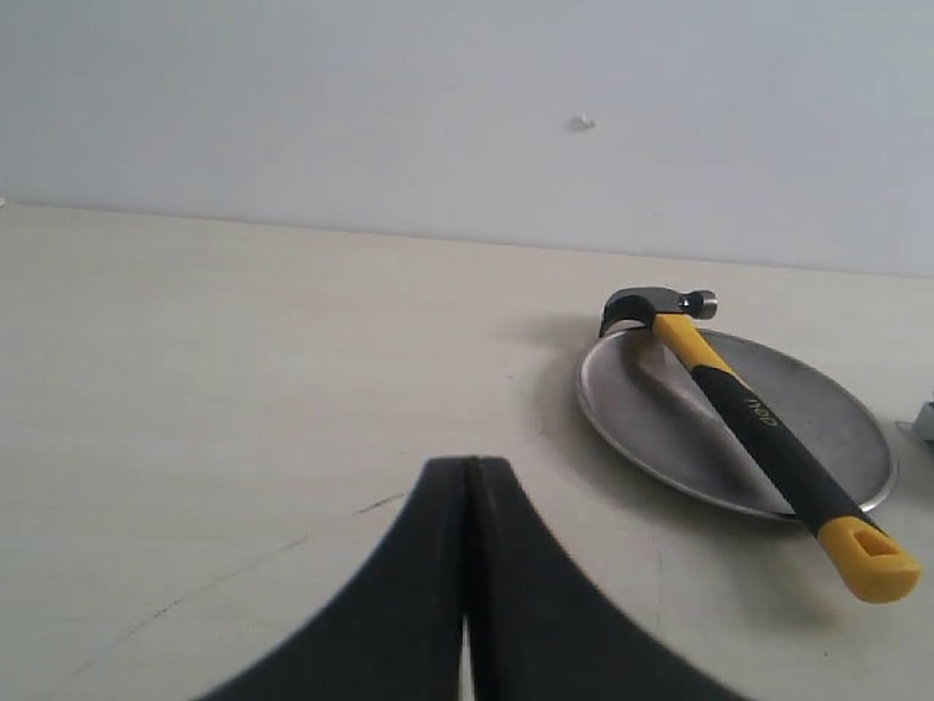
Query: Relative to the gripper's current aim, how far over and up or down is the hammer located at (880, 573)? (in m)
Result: 0.172 to the right and 0.134 down
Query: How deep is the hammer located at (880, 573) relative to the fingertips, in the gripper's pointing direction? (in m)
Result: 0.146
